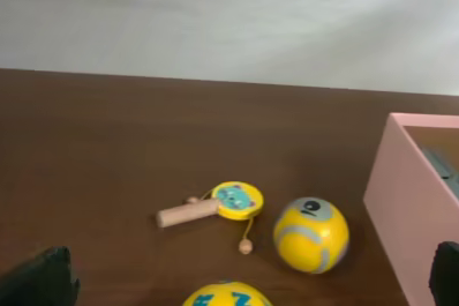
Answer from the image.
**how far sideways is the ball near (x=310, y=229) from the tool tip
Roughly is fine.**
Approximately 0.04m to the right.

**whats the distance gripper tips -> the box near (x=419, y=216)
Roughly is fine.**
The box is 0.22m away.

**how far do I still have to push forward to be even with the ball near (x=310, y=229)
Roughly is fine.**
Something like 0.14m.

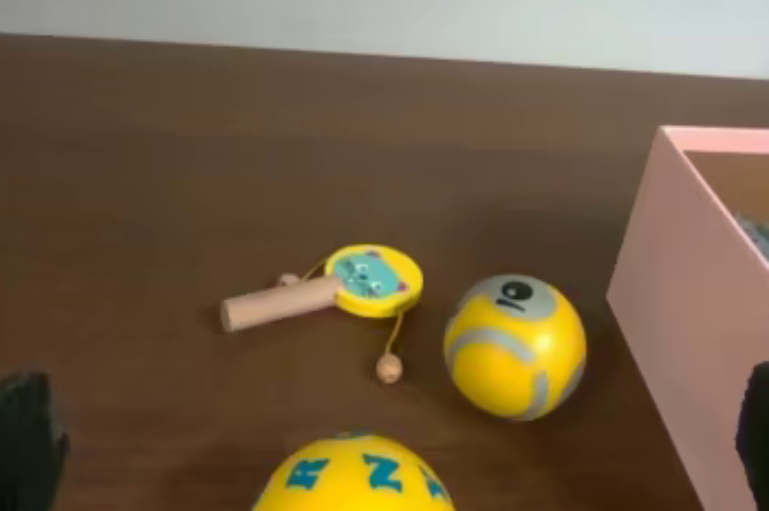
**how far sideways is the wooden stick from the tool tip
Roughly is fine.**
Approximately 0.05m to the left.

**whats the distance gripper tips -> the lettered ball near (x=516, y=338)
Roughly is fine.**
The lettered ball near (x=516, y=338) is 0.19m away.

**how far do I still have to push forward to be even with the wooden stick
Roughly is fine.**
Something like 0.20m.

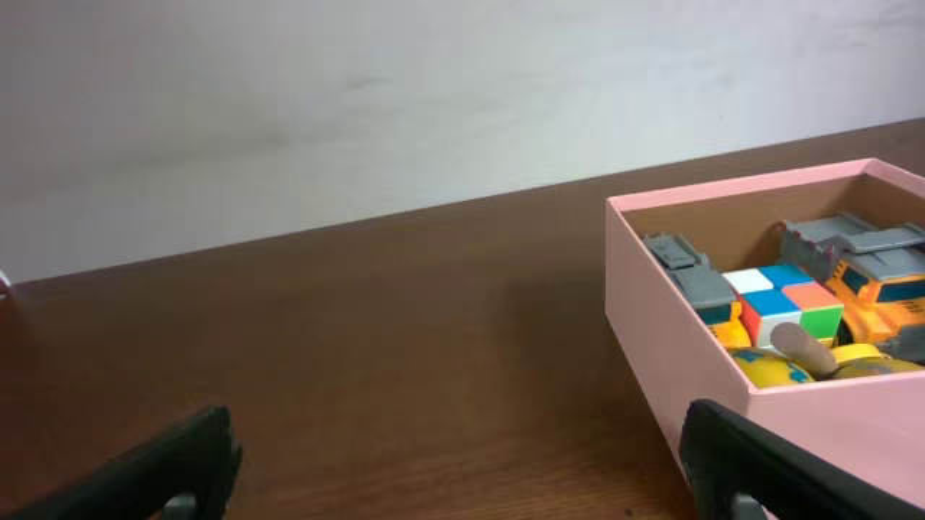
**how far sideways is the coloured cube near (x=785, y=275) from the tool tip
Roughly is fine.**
Approximately 0.21m to the right.

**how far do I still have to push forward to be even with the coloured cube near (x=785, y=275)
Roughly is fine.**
Something like 0.20m.

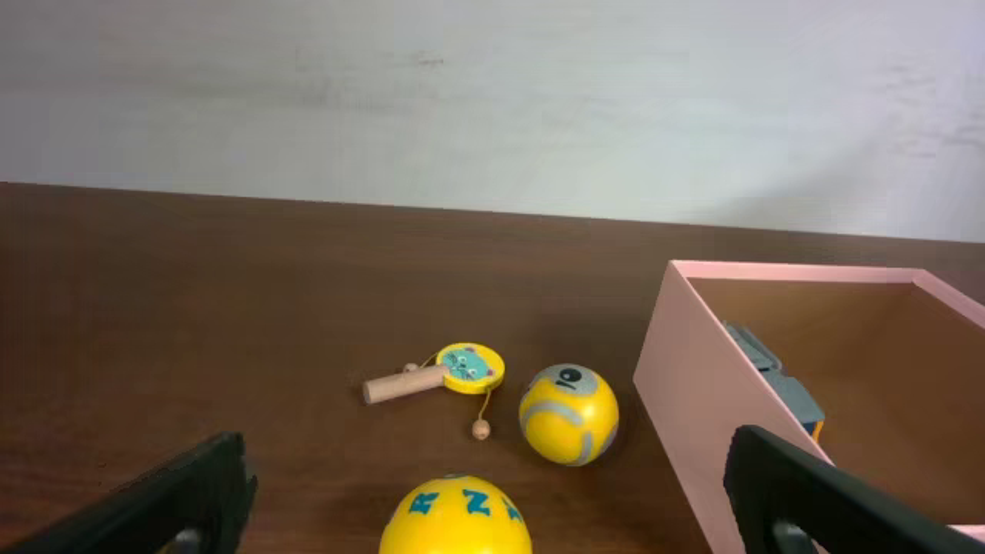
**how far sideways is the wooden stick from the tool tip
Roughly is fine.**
Approximately 0.07m to the left.

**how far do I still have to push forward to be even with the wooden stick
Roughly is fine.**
Something like 0.19m.

